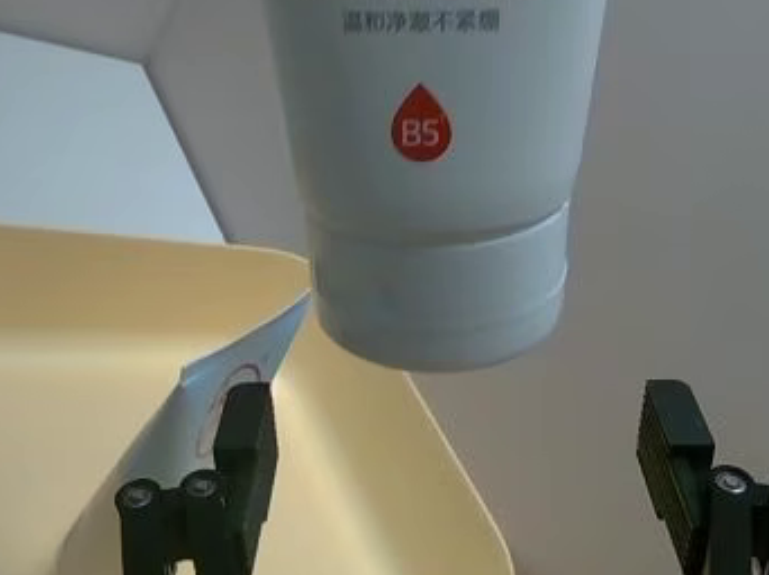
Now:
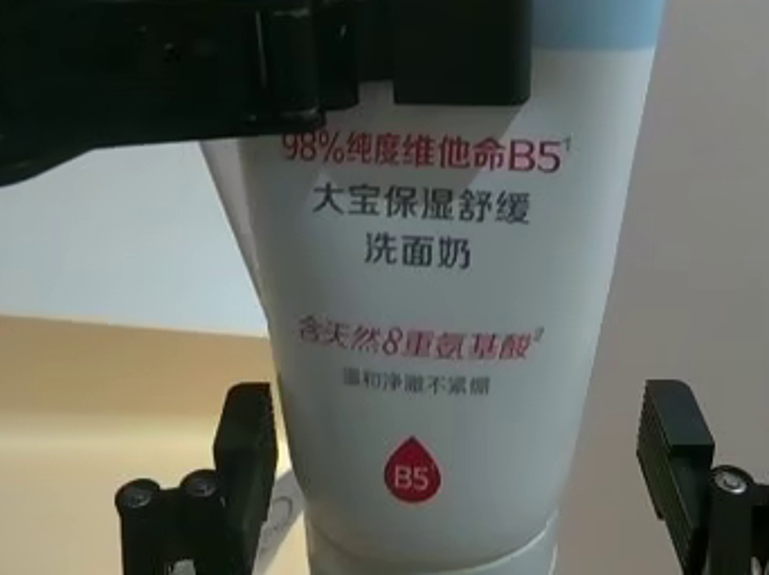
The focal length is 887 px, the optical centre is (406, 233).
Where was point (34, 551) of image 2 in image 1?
[9, 462]
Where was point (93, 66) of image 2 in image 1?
out of view
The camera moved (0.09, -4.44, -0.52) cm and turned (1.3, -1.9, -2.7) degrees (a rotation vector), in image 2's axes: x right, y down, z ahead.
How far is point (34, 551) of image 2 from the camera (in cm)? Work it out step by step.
In image 1: (9, 462)
Lens distortion: small
With the camera's turn undone = (9, 462) rotated by (-1.3, 1.9, 2.7) degrees = (31, 462)
Disparity in y = 462 - 551 = -89 px
Pixels from centre = 462 - 233 = 229 px
Depth = (focal length * move down - pixels from centre * move ahead) / disparity = (887 * (-4.44) - 229 * (-0.52)) / (-89) = (-3938.28 - (-119.08)) / (-89) = -3819.2 / (-89) = 42.9 cm
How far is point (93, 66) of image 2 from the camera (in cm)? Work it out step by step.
In image 1: out of view, so can't triangulate
Depth by eye ≈ 10.5 cm
